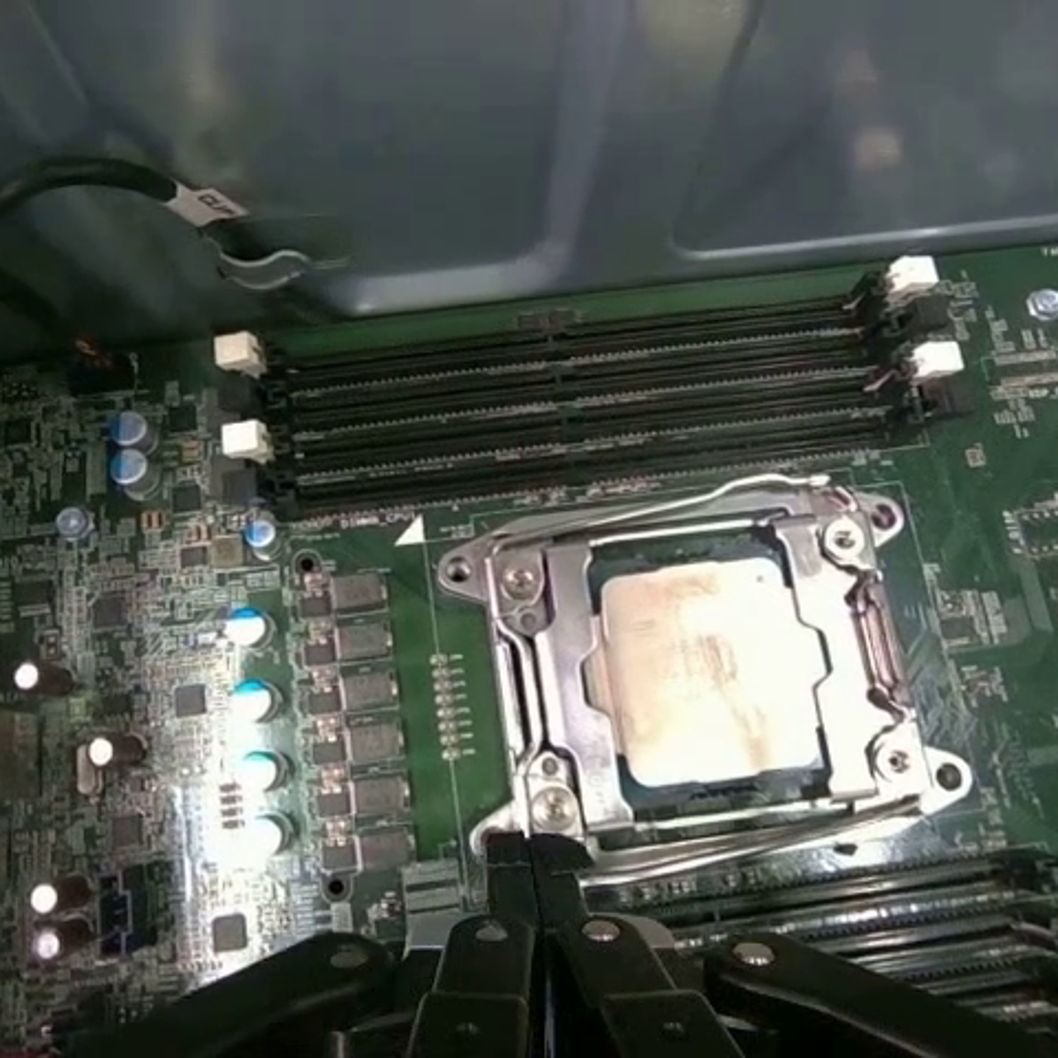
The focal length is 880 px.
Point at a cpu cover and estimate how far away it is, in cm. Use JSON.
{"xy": [547, 697], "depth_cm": 17.7}
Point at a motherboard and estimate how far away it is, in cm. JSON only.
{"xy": [148, 441], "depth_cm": 19.1}
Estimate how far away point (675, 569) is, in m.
0.18
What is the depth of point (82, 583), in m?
0.19
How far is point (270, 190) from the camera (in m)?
0.16
